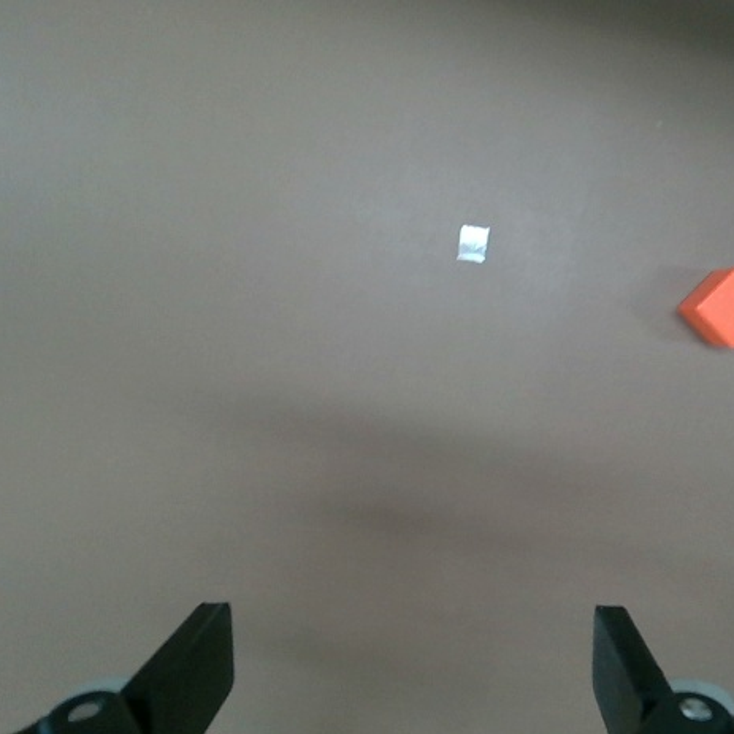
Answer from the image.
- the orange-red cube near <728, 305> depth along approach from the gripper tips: 36 cm
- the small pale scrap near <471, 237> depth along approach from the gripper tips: 41 cm
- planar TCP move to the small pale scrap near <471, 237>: Right by 3 cm and up by 16 cm
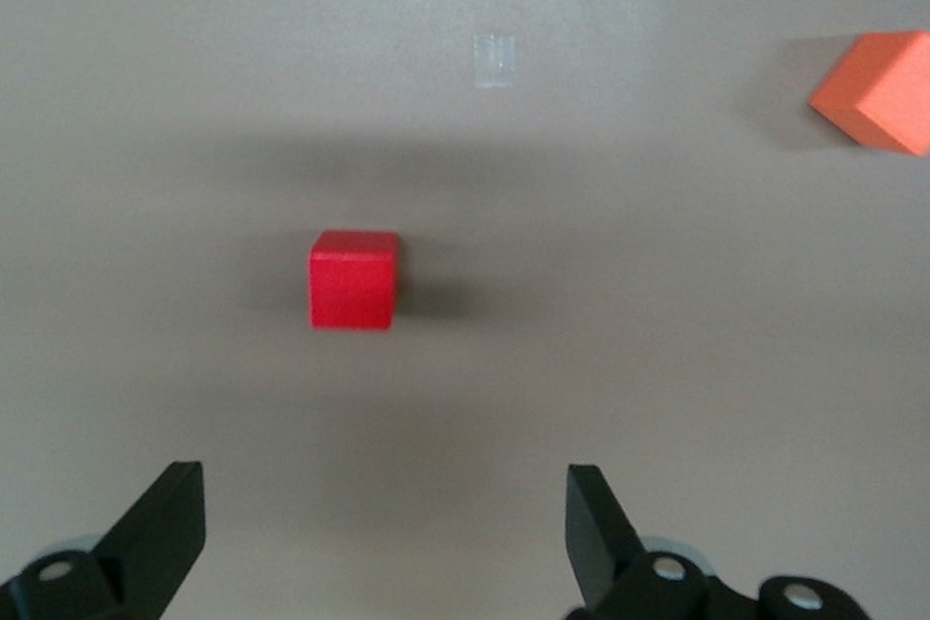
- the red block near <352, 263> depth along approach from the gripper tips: 20 cm
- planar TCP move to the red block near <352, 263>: Left by 3 cm and up by 3 cm
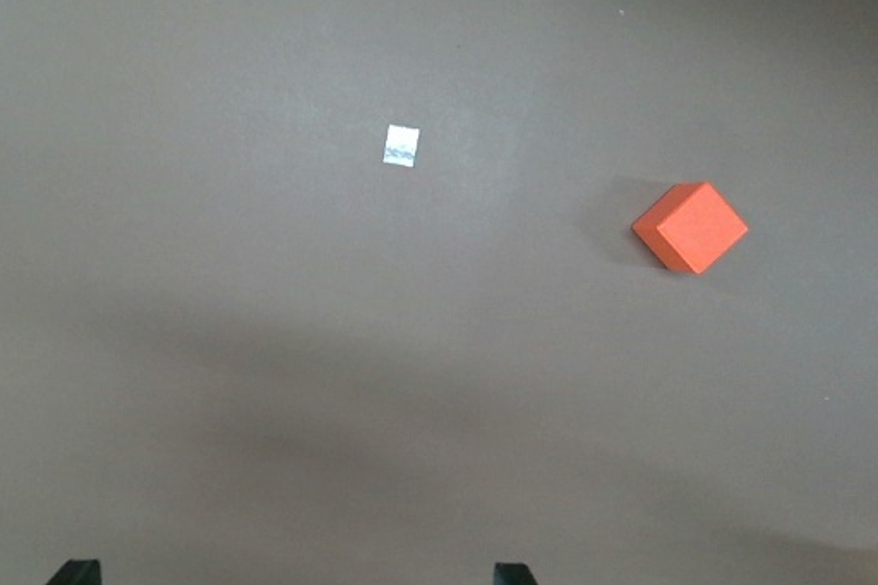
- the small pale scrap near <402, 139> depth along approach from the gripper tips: 38 cm
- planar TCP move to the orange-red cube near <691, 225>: Right by 27 cm and up by 11 cm
